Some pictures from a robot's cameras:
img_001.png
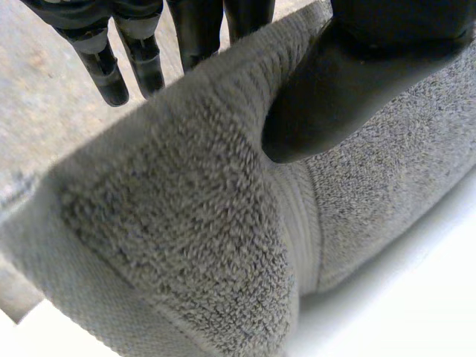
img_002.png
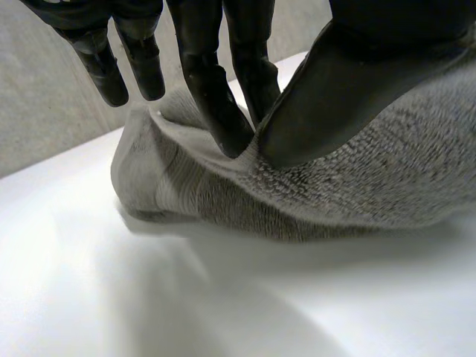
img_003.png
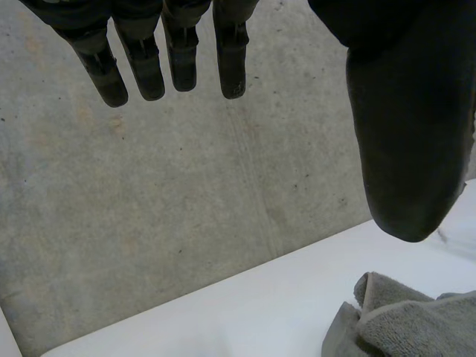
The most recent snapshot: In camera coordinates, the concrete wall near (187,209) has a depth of 65.3 cm.
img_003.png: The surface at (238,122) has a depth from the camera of 66.8 cm.
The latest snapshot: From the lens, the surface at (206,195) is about 66.2 cm away.
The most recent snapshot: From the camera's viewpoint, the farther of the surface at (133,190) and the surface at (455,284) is the surface at (133,190).
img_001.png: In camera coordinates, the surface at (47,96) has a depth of 56.8 cm.
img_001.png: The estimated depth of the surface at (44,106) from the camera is 56.8 cm.
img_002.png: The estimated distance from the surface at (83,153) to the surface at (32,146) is 10.0 cm.
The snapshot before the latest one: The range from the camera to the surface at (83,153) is 55.3 cm.
